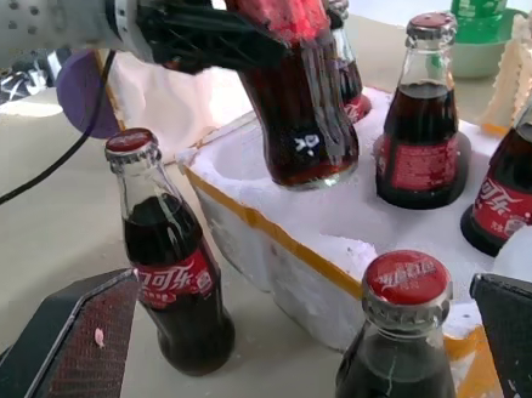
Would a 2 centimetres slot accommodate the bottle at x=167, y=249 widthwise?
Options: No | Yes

No

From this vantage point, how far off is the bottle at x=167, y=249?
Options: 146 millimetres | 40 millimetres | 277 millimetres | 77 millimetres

277 millimetres

